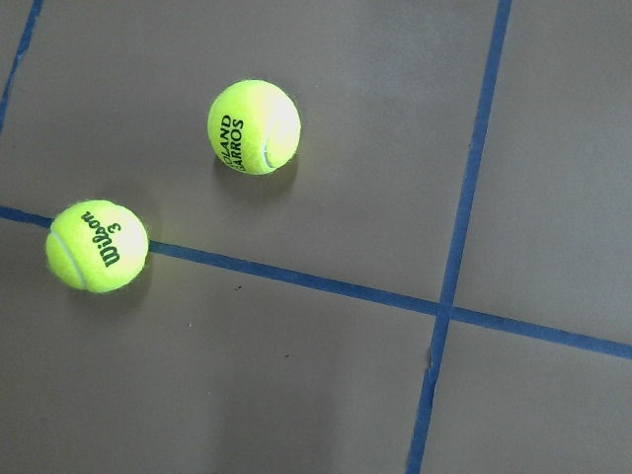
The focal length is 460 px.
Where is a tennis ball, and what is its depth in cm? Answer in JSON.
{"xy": [253, 118], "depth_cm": 30.8}
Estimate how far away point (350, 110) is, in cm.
37.0
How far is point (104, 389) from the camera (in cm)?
36.0
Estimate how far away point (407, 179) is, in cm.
36.0
